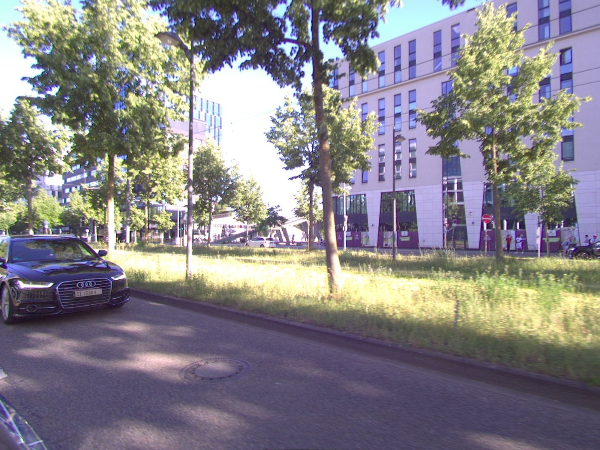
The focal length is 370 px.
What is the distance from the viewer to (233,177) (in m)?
29.6

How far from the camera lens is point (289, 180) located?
73.0 ft

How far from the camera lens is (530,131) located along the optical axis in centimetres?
1630

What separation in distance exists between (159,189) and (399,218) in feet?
89.3

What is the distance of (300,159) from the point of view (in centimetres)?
2230

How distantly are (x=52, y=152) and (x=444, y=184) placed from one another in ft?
120

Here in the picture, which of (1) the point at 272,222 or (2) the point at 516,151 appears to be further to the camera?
(1) the point at 272,222

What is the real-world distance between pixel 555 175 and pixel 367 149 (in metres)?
12.8

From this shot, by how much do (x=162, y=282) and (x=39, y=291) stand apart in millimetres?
2742

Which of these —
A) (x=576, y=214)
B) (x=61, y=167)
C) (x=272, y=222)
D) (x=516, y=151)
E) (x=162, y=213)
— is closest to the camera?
(x=516, y=151)

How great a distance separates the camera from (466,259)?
1630 cm

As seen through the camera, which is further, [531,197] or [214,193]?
[214,193]

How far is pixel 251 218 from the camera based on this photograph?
140ft

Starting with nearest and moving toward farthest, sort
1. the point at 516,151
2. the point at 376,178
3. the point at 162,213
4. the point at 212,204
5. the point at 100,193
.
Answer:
1. the point at 516,151
2. the point at 212,204
3. the point at 100,193
4. the point at 376,178
5. the point at 162,213

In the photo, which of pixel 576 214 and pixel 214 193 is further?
pixel 576 214

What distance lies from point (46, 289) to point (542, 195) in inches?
1048

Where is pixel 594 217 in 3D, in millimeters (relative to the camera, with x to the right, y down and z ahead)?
(25737, -633, 32545)

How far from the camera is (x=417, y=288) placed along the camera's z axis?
9381 millimetres

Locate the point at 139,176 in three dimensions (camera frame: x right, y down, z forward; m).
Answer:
(-14.89, -4.38, 34.75)

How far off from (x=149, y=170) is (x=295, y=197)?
45.2 feet

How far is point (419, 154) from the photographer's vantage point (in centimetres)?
4340

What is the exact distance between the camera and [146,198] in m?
35.5

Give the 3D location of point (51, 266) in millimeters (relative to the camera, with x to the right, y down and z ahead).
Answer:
(-4787, 771, 7254)
